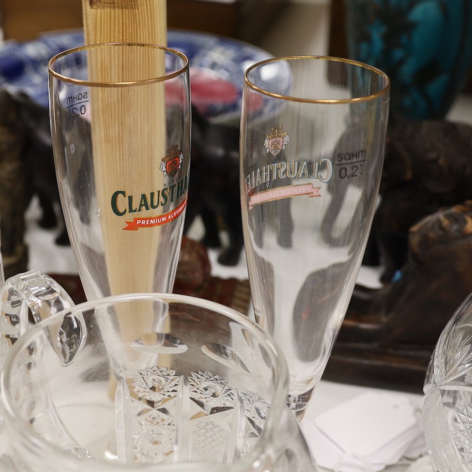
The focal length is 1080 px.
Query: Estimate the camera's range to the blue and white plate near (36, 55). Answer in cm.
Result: 87.1 centimetres
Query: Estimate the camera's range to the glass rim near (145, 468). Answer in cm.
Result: 33.8 centimetres
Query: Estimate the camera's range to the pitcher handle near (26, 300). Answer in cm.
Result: 43.0 centimetres
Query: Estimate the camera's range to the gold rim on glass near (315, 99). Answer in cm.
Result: 41.3 centimetres
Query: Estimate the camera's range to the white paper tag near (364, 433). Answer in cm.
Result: 53.9 centimetres
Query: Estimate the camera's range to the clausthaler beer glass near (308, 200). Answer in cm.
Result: 43.9 centimetres
